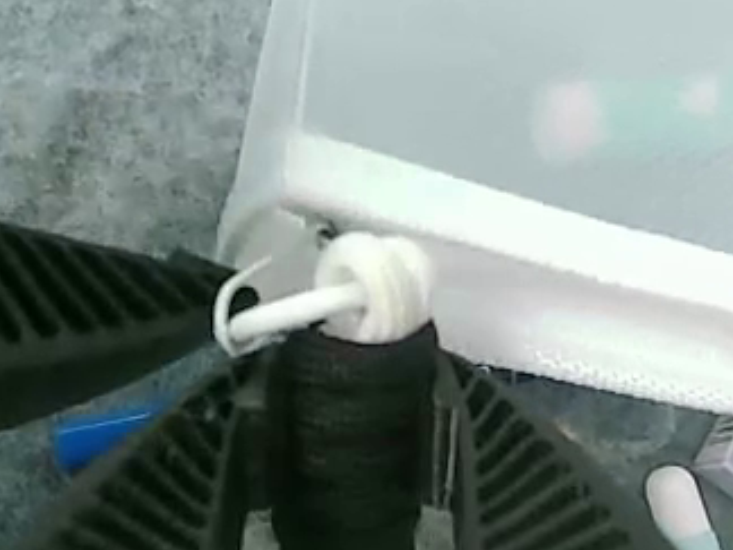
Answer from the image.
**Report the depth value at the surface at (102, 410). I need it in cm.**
21.9 cm

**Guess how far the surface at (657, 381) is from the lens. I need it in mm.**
158 mm

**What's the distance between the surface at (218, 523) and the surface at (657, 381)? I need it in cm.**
8.2 cm

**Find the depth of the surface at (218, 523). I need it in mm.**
101 mm

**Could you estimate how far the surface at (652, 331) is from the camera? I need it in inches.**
6.1 in

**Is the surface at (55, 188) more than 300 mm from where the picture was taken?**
no

